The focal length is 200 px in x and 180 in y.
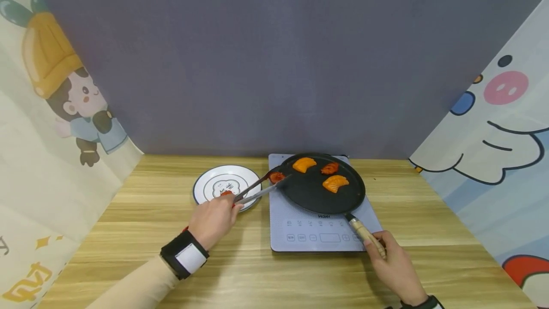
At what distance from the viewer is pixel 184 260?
1.054ft

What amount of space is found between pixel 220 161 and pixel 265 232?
333 millimetres

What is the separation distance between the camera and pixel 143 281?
298 millimetres

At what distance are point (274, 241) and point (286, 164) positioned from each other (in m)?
0.26

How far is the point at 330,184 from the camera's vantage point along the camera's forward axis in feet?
1.87

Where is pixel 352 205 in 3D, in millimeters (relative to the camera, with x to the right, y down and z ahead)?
(216, 151, 540)

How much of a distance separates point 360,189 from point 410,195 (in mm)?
216

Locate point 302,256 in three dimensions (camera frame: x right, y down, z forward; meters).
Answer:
(0.071, 0.266, 0.471)

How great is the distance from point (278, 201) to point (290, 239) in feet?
0.37

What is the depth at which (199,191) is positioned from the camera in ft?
1.90

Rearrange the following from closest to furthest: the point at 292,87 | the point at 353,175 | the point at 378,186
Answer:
the point at 292,87 → the point at 353,175 → the point at 378,186

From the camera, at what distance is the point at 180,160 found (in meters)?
0.70

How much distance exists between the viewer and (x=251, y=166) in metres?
0.71

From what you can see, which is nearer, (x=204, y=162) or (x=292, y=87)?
(x=292, y=87)

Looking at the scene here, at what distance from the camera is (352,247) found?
458mm

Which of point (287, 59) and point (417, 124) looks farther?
point (417, 124)

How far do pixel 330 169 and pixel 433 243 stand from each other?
0.33 metres

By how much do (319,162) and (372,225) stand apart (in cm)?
24.3

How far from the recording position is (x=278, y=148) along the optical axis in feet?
2.28

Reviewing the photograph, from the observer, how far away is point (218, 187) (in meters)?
0.61

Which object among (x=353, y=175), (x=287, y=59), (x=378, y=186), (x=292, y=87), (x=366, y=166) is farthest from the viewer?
(x=366, y=166)

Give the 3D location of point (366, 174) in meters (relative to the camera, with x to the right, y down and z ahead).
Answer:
(0.338, 0.080, 0.716)
